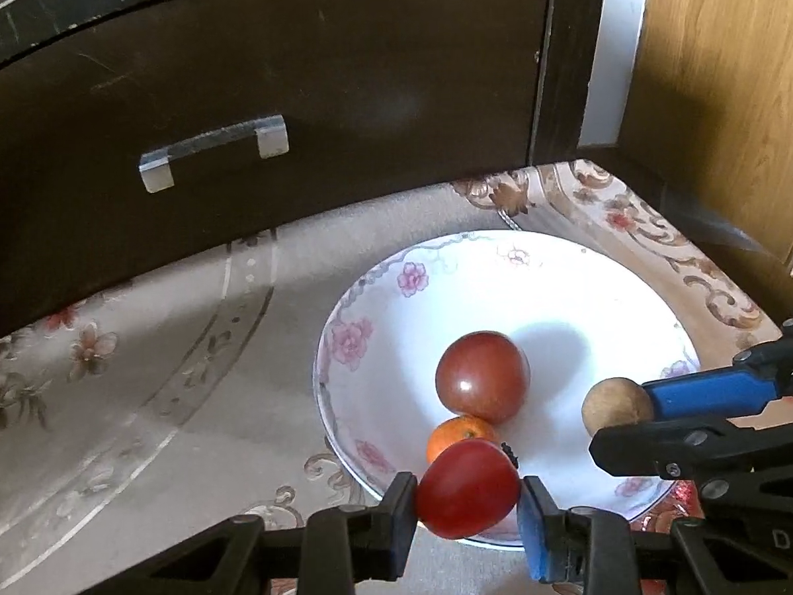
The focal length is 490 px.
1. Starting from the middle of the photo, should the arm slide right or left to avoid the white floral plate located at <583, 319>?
Left
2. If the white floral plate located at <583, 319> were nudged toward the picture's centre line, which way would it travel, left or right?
Left
